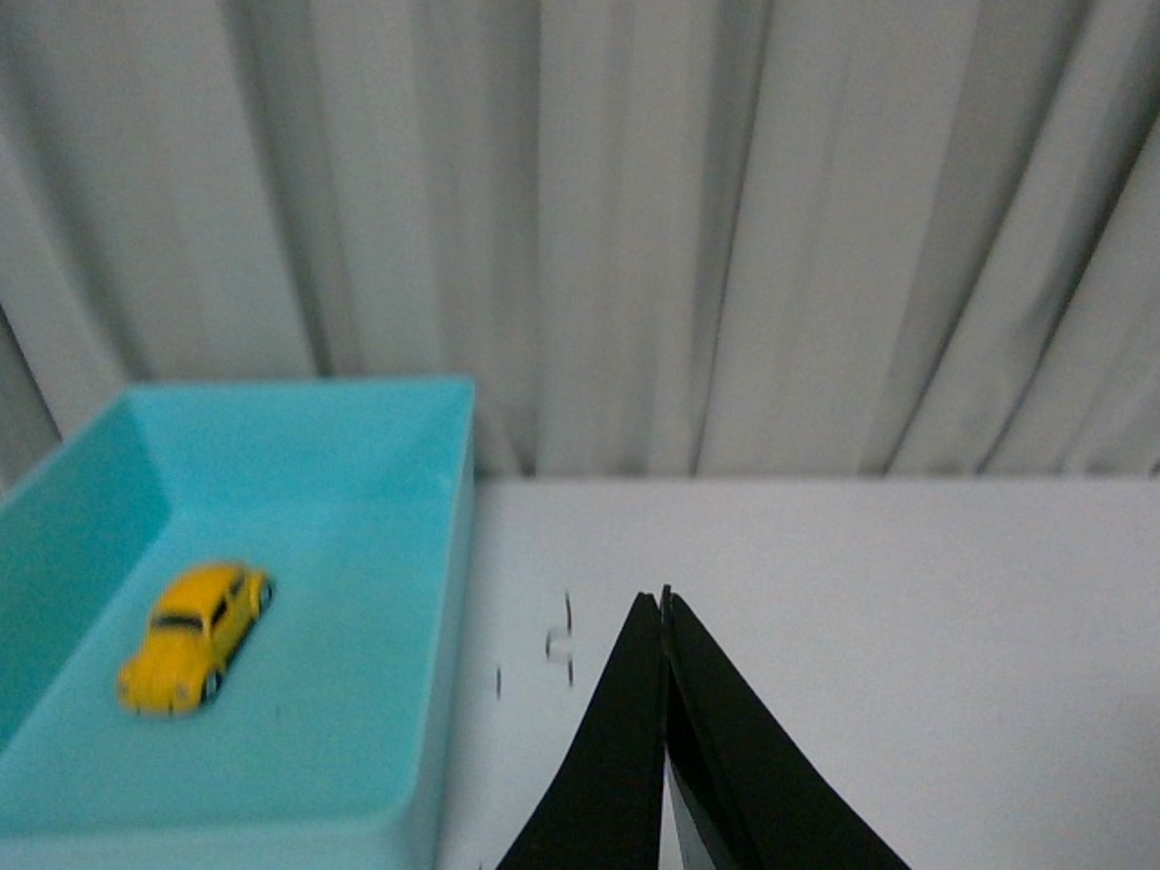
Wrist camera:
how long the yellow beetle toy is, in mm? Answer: 91
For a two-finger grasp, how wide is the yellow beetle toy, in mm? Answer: 48
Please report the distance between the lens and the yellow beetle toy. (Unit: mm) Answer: 390
